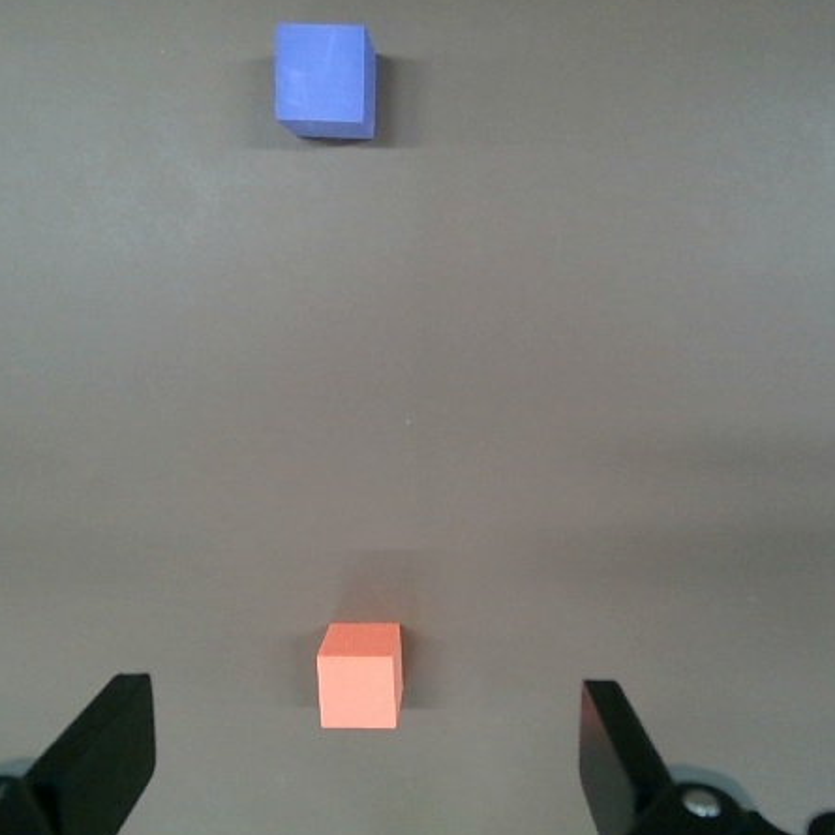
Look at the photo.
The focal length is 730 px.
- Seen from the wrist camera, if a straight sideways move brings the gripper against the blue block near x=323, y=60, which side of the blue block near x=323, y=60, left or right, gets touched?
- Right
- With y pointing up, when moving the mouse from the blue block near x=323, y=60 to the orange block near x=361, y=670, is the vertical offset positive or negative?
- Negative
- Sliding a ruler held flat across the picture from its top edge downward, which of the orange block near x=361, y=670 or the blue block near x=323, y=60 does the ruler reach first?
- The blue block
